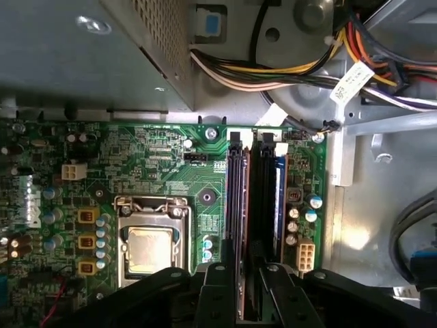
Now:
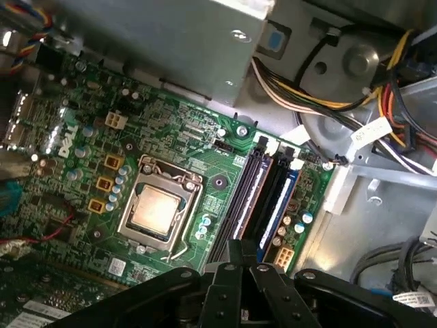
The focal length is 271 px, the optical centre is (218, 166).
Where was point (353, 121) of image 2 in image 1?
[328, 78]
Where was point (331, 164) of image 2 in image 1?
[321, 134]
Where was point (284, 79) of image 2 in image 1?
[236, 62]
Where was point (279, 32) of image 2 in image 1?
[213, 13]
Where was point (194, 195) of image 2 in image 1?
[185, 221]
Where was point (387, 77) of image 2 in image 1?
[345, 15]
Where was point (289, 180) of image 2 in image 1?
[278, 169]
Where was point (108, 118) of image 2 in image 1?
[63, 172]
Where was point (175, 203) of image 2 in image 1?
[167, 237]
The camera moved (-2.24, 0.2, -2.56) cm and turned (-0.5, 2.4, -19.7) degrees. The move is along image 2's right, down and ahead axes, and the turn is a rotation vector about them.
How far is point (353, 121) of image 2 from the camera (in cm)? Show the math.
In image 1: (328, 78)
Lens distortion: small
With the camera's turn undone = (328, 78) rotated by (0.5, -2.4, 19.7) degrees = (338, 117)
Disparity in x = 338 - 353 = -15 px
Pixels from centre = 338 - 218 = 120 px
Depth = (focal length · move right - pixels from centre · move ahead) / disparity = (271 · (-2.24) - 120 · (-2.56)) / (-15) = (-607.04 - (-307.2)) / (-15) = -299.84 / (-15) = 20.0 cm
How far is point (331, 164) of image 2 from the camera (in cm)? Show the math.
In image 1: (321, 134)
Lens distortion: small
With the camera's turn undone = (321, 134) rotated by (0.5, -2.4, 19.7) degrees = (314, 166)
Disparity in x = 314 - 331 = -17 px
Pixels from centre = 314 - 218 = 96 px
Depth = (focal length · move right - pixels from centre · move ahead) / disparity = (271 · (-2.24) - 96 · (-2.56)) / (-17) = (-607.04 - (-245.76)) / (-17) = -361.28 / (-17) = 21.3 cm
